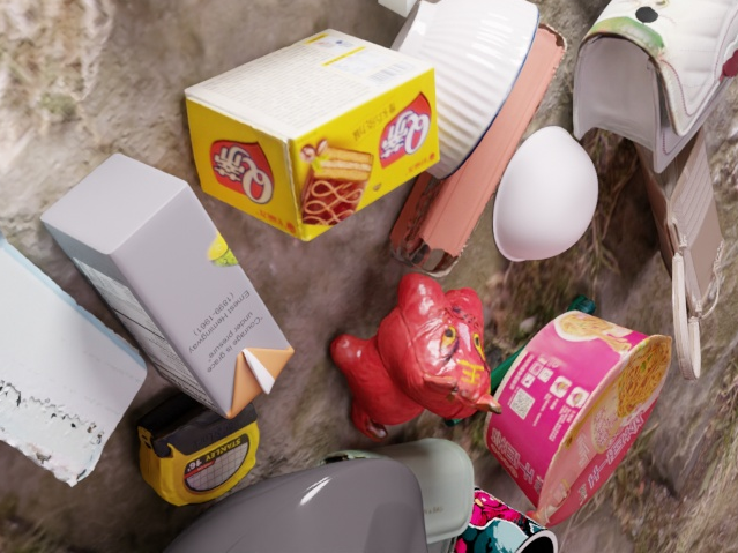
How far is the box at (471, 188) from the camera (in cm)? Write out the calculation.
Edges: (541, 24), (413, 268)
Actual span ≈ 18.5 cm
Apparent span = sqrt((541 - 413)^2 + (268 - 24)^2) = 276 px
Focal length ≈ 1060 px
Depth = focal length * actual span / apparent span = 1060 * 18.5 / 276 = 71.1 cm
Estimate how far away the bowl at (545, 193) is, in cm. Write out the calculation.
Edges: (544, 127), (544, 259)
Actual span ≈ 10.2 cm
Apparent span = 259 - 127 = 132 px
Depth = focal length * actual span / apparent span = 1060 * 10.2 / 132 = 81.9 cm
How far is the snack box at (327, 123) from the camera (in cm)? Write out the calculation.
Edges: (188, 131), (438, 131)
Actual span ≈ 13.1 cm
Apparent span = 438 - 188 = 250 px
Depth = focal length * actual span / apparent span = 1060 * 13.1 / 250 = 55.5 cm
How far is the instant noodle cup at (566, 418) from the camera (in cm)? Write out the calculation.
Edges: (511, 477), (668, 336)
Actual span ≈ 17.3 cm
Apparent span = sqrt((668 - 511)^2 + (477 - 336)^2) = 211 px
Depth = focal length * actual span / apparent span = 1060 * 17.3 / 211 = 86.9 cm
